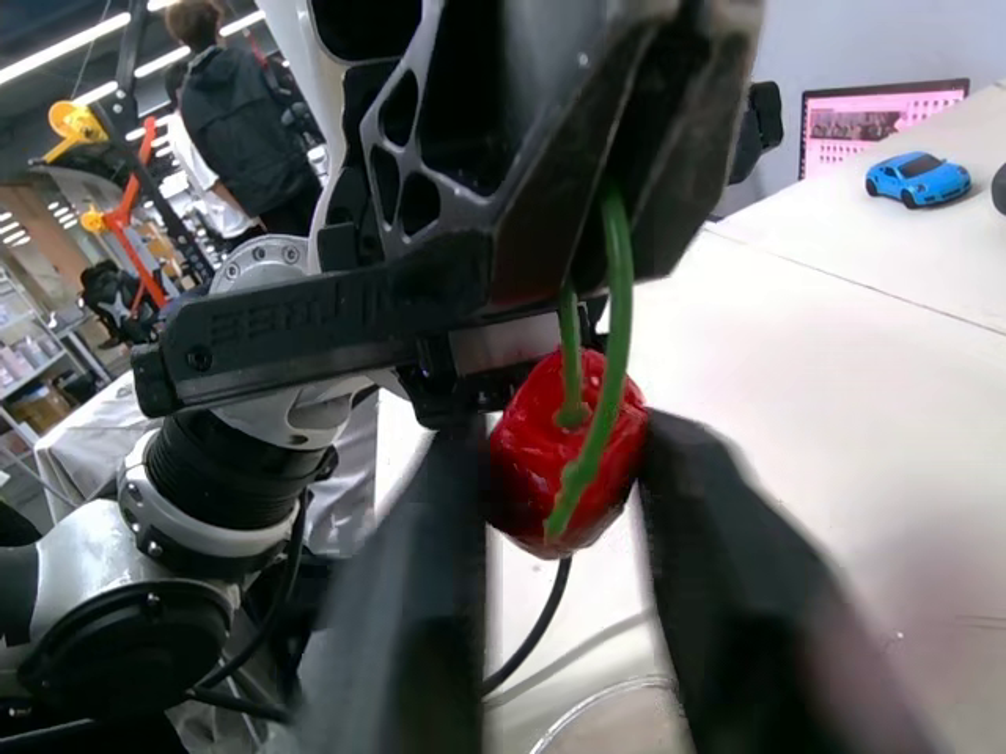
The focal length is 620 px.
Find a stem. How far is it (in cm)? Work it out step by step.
Pixel: (574, 412)
Edges: (571, 428), (576, 299)
Span in the image = sqrt((576 - 571)^2 + (428 - 299)^2) = 129 px
True span: about 1.7 cm
Distance from the camera = focal length * true span / span in the image = 620 * 1.7 / 129 = 8.2 cm
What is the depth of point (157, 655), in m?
0.229
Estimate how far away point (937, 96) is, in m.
0.730
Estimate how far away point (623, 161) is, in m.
0.061
